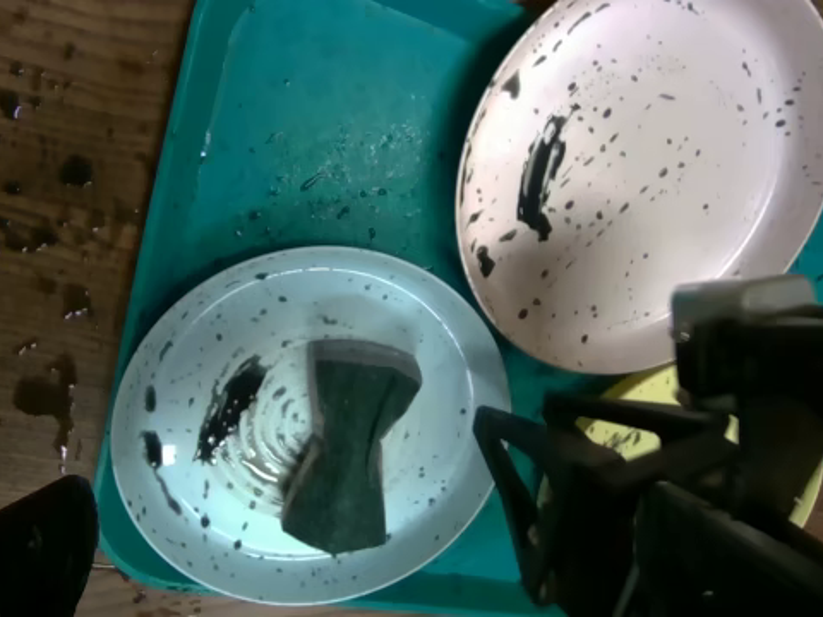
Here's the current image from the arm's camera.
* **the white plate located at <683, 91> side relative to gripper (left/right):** right
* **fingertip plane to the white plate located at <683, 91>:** 19.8 cm
